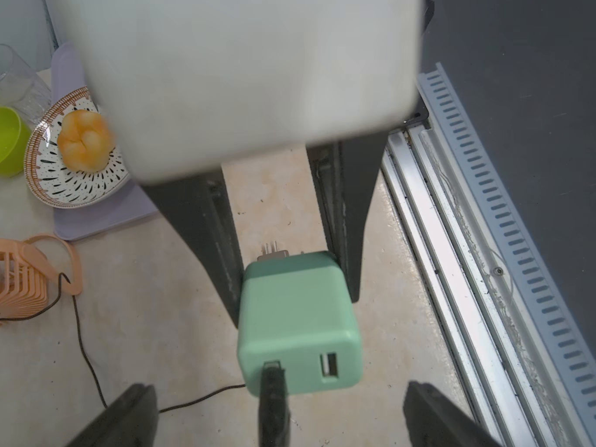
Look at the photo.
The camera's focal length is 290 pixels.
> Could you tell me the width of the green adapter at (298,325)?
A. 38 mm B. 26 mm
A
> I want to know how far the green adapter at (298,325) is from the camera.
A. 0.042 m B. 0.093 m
B
